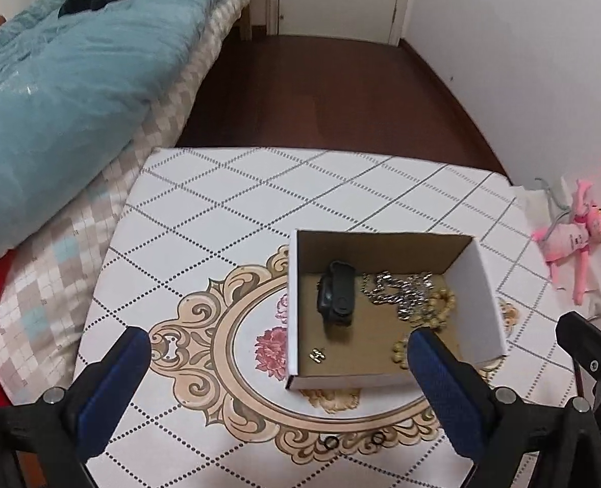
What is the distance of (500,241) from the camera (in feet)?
1.187

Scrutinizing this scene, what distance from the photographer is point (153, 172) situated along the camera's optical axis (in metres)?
0.377

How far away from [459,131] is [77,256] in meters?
1.551

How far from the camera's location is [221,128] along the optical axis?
3.753 feet

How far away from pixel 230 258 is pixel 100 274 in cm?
15.0

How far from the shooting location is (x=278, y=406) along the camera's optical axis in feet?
0.791

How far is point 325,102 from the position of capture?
51.34 inches

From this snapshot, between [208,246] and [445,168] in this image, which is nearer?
[208,246]

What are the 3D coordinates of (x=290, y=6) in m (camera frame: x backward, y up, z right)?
(-1.614, 1.547, -0.037)

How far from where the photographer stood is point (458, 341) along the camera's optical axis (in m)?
0.280

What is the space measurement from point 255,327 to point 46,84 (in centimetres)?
37.5

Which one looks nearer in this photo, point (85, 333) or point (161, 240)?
point (85, 333)

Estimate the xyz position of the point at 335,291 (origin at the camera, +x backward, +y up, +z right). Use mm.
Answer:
(-247, -38, 28)

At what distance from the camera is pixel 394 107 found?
1.349m

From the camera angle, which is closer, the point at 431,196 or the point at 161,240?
the point at 161,240

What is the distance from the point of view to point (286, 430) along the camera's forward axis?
230mm

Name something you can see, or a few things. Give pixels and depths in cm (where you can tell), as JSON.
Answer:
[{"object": "black wristband", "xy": [337, 293], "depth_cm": 24.6}, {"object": "open cardboard box", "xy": [487, 294], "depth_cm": 24.2}, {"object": "silver chain", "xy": [398, 292]}, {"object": "pink plush toy", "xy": [574, 233]}, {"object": "yellow bead bracelet", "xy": [441, 305]}, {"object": "blue duvet", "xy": [20, 106]}]

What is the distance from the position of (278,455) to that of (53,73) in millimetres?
487
